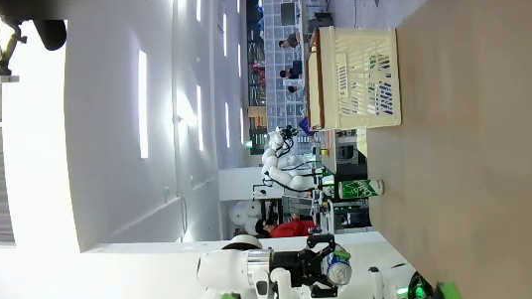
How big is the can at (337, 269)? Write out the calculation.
Physical size ≈ 7.7 cm
Endpoints: (336, 249), (339, 285)
Size in the image = √((339 - 336)² + (285 - 249)²) = 36 px
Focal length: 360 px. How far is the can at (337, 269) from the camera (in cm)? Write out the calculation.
Depth = focal length × physical size / size in the image = 360 × 7.7 / 36 = 77.0 cm
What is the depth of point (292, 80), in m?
5.410
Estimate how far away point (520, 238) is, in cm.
44.3
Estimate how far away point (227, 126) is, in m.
5.473
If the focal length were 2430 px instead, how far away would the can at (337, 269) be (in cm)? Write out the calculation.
Depth = focal length × physical size / size in the image = 2430 × 7.7 / 36 = 519.8 cm
